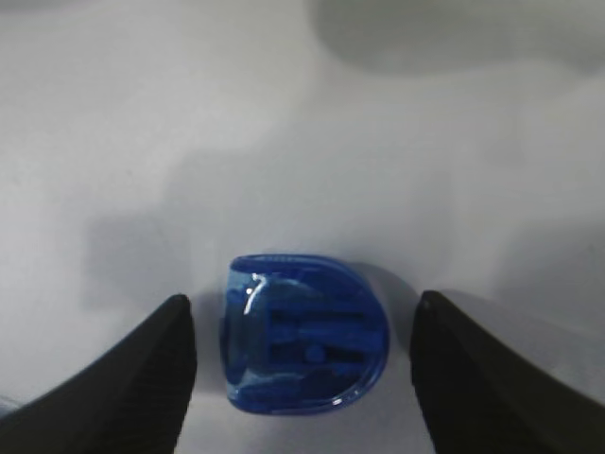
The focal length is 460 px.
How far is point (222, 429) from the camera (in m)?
0.13
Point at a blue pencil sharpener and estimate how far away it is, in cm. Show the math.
Position in the image: (305, 345)
Opposite edges: (220, 334), (388, 334)
Span in pixels = 388 - 220 = 168 px
True span ≈ 4.1 cm
Depth = focal length * true span / span in pixels = 460 * 4.1 / 168 = 11.2 cm
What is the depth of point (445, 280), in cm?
12.6
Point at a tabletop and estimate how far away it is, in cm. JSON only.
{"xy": [284, 141], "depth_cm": 12.7}
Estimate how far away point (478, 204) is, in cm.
12.6
